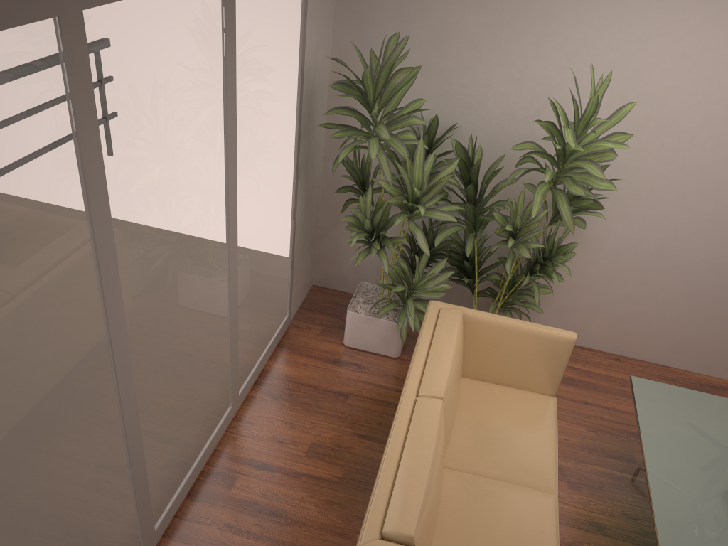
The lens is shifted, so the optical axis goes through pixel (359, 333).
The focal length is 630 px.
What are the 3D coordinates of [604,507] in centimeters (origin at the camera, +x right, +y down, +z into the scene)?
(141, 99, 360)

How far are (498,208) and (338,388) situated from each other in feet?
5.17

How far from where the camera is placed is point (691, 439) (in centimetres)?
330

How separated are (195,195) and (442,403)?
4.69ft

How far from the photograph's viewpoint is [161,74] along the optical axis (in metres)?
2.13

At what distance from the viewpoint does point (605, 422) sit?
418 centimetres

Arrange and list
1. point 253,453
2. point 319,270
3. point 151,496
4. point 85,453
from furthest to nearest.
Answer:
point 319,270
point 253,453
point 151,496
point 85,453

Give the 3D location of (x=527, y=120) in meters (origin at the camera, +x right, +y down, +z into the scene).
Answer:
(1.08, -1.37, 4.03)

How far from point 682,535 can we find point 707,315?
223 centimetres

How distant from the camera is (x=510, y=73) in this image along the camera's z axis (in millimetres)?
3895

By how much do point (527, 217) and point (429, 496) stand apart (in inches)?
72.4

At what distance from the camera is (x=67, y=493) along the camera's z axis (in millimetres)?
2171

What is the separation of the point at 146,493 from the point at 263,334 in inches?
57.9

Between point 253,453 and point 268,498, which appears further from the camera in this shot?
point 253,453

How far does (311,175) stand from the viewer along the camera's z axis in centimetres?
431

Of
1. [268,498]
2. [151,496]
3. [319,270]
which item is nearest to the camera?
[151,496]

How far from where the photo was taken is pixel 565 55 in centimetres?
376

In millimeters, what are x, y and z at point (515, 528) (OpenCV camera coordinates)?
(715, 895, 2886)

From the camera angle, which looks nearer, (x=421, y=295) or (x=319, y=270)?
(x=421, y=295)

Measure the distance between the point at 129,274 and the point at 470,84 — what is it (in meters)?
2.70

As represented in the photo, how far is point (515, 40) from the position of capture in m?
3.78

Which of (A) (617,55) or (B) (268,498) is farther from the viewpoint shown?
(A) (617,55)

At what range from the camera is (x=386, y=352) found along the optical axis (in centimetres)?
447
